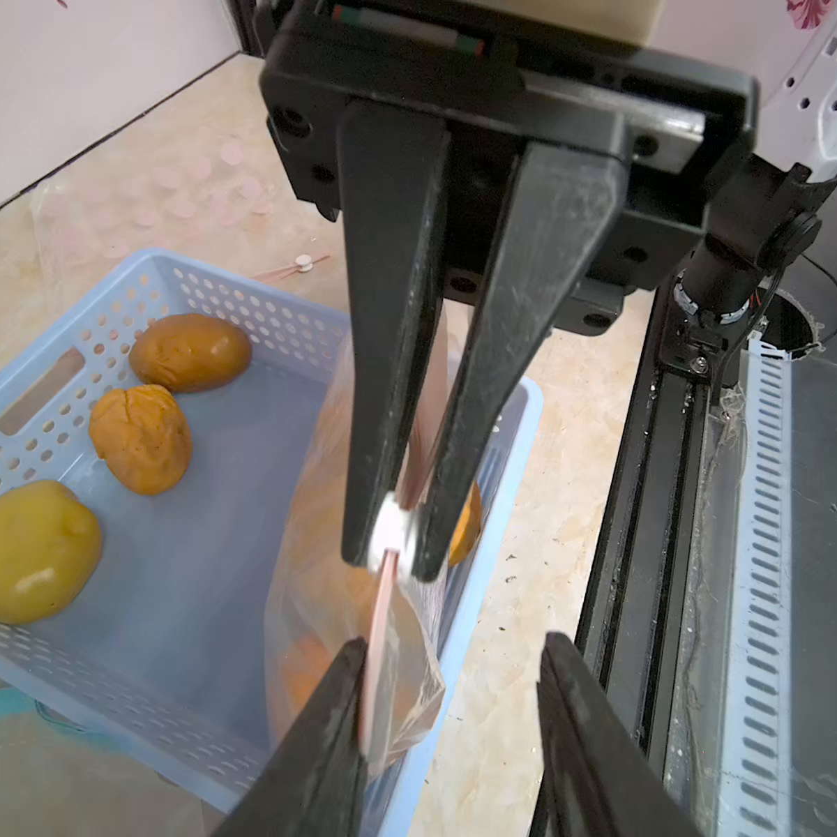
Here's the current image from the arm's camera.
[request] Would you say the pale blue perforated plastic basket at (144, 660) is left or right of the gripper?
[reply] To center on the pale blue perforated plastic basket at (144, 660), the arm must translate left.
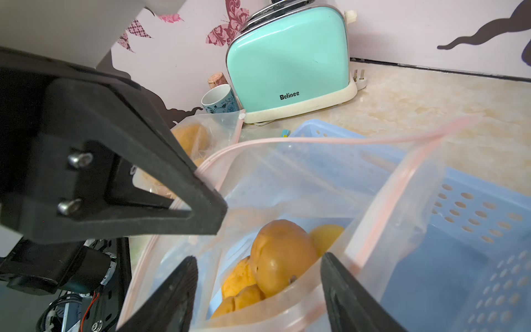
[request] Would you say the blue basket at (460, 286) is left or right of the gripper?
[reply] To center on the blue basket at (460, 286), the arm must translate right.
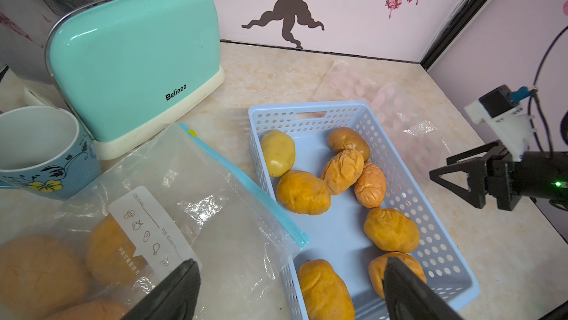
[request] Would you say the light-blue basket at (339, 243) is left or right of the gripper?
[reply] To center on the light-blue basket at (339, 243), the arm must translate right.
